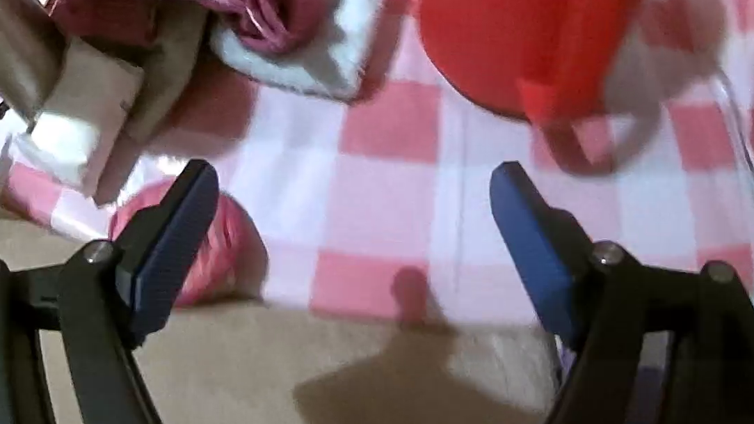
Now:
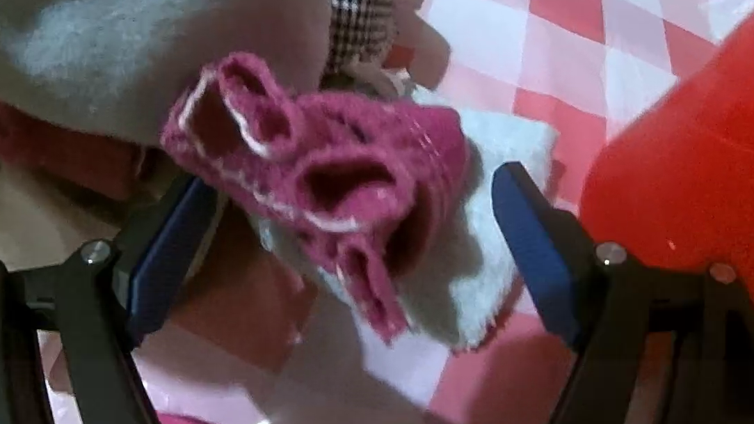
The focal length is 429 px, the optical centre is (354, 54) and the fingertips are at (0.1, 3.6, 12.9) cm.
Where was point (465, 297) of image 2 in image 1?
[339, 56]
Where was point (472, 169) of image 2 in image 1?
out of view
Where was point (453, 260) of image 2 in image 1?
[329, 38]
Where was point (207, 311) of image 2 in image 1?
[196, 116]
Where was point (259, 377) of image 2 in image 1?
[231, 145]
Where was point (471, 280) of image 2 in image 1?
[340, 44]
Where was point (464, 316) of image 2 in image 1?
[341, 67]
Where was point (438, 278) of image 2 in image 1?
[321, 48]
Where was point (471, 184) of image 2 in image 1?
[337, 6]
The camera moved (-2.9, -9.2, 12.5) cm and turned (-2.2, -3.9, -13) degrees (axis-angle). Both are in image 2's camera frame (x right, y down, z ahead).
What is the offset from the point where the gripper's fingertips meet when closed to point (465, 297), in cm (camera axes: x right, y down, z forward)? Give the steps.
Match in image 1: (339, 56)
Lens distortion: too large to triangulate
Depth: about 12.8 cm
Right of the camera: about 3.9 cm
Down from the camera: about 8.5 cm
From the fingertips = (right, down, depth) - fingertips = (3.9, 8.5, 12.8) - (0.1, 3.6, 12.9) = (3.8, 4.9, -0.1) cm
Between the fingers? no
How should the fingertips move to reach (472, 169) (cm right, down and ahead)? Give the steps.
Match in image 1: out of view, so can't triangulate
Depth: about 15.7 cm
Right of the camera: about 4.6 cm
Down from the camera: about 4.5 cm
From the fingertips = (right, down, depth) - fingertips = (4.6, 4.5, 15.7) - (0.1, 3.6, 12.9) = (4.5, 0.9, 2.8) cm
Between the fingers? no
